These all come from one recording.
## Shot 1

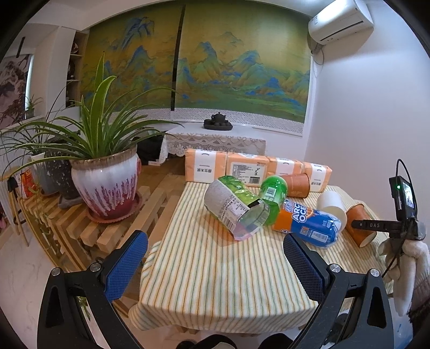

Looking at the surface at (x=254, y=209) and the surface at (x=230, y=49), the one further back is the surface at (x=230, y=49).
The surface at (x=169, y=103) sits 1.59m from the camera.
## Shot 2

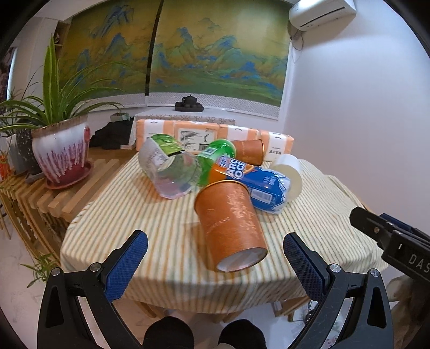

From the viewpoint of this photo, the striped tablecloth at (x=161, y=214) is 0.22m away.
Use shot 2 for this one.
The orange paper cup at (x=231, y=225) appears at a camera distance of 0.15m.
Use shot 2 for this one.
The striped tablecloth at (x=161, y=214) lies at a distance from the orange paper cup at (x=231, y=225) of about 0.12m.
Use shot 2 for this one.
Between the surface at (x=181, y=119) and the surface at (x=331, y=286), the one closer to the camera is the surface at (x=331, y=286).
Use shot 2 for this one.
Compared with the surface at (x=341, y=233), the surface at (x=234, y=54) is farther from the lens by 1.11m.
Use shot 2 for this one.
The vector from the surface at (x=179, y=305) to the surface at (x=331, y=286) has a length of 0.18m.
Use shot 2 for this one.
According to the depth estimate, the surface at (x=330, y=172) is 1.01m from the camera.
